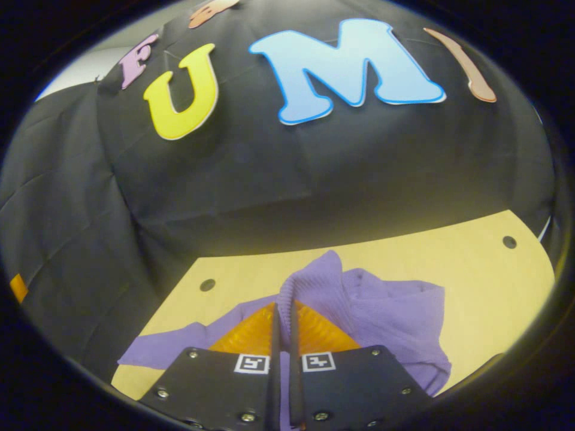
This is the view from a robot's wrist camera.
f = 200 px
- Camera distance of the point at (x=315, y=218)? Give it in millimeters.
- approximately 488 mm
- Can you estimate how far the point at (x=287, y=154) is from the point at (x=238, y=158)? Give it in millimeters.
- approximately 126 mm
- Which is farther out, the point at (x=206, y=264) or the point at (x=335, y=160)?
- the point at (x=206, y=264)
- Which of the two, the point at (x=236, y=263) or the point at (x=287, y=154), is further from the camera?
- the point at (x=236, y=263)
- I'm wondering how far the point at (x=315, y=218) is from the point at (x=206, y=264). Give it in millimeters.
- approximately 414 mm
